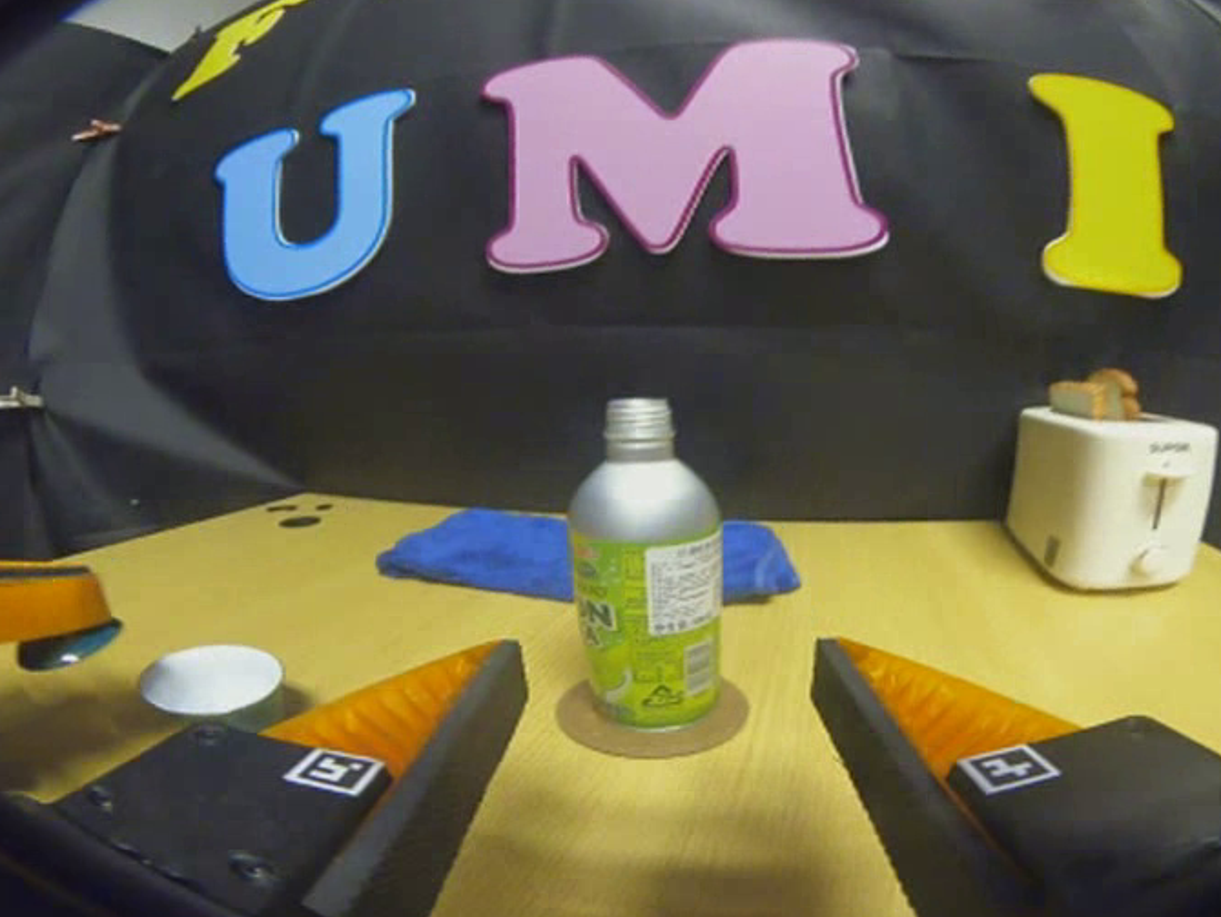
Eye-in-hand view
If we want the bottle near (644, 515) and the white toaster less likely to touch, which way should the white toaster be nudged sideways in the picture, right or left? right
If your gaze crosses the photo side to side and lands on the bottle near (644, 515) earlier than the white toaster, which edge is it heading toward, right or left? right
